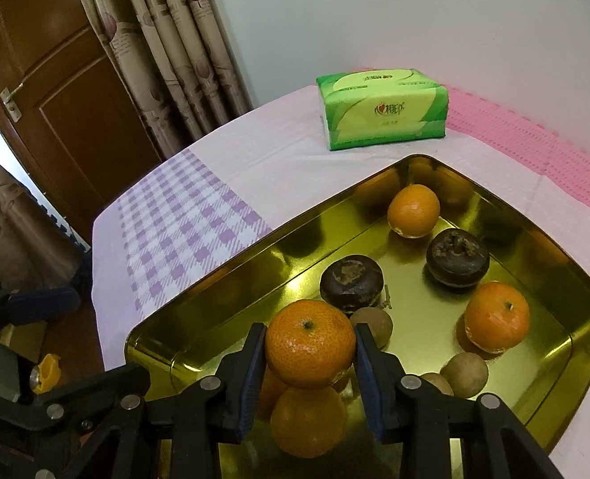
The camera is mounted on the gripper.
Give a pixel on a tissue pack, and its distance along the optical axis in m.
382,107, 0.243 meters
